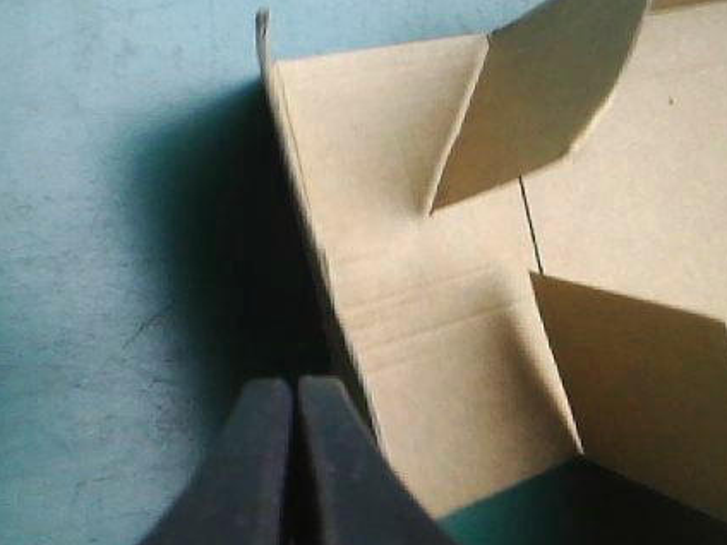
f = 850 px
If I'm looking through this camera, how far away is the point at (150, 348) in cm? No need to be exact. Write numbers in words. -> twenty-eight centimetres
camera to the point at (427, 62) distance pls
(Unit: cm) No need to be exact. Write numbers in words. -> thirty-two centimetres
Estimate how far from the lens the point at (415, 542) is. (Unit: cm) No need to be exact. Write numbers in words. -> eight centimetres
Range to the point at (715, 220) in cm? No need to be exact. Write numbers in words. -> forty centimetres
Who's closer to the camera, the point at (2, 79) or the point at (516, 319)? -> the point at (2, 79)
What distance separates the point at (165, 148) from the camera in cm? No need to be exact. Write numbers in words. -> twenty-nine centimetres
